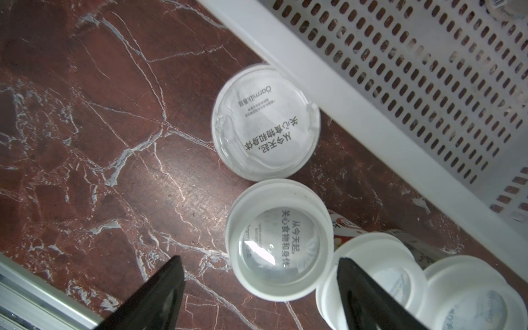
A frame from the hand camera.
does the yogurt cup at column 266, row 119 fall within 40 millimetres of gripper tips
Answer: No.
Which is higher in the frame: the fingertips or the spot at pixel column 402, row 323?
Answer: The fingertips.
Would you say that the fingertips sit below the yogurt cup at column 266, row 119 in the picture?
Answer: Yes.
